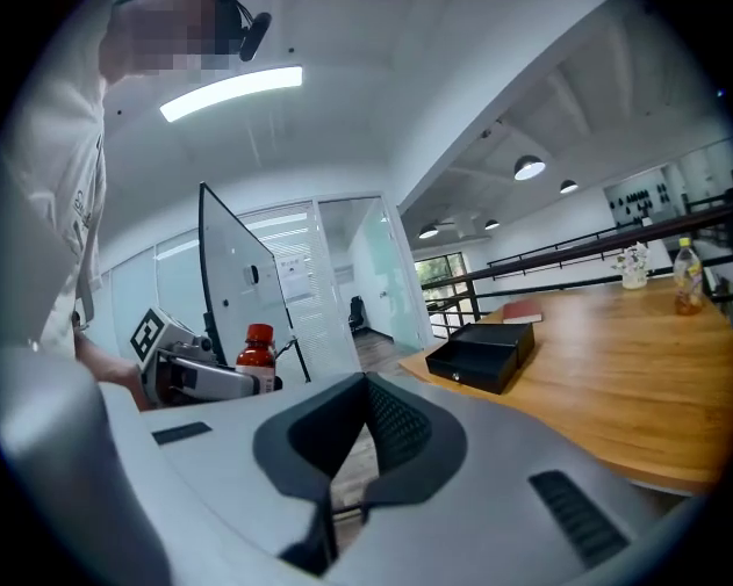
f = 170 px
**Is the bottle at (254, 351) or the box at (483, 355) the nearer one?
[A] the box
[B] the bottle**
[B]

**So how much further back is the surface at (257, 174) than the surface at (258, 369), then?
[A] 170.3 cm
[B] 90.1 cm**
[A]

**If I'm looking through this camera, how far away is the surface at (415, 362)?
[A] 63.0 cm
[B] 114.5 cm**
[A]

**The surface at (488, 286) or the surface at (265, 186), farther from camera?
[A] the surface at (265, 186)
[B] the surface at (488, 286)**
[B]

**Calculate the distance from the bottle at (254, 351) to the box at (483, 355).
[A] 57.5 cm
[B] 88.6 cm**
[A]

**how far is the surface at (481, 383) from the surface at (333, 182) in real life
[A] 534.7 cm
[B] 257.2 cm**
[B]

